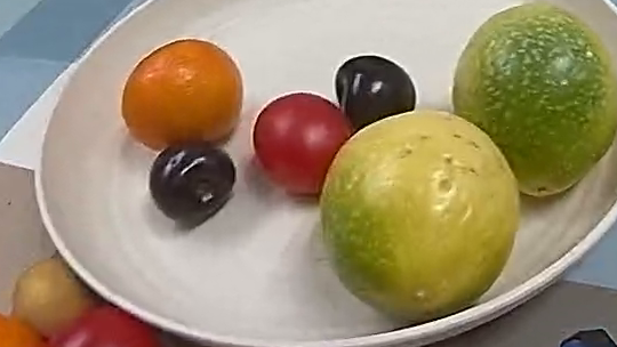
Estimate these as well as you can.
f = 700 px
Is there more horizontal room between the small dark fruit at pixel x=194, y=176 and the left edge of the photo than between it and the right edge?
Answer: No.
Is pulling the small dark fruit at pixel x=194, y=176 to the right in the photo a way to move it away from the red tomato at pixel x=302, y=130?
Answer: No.
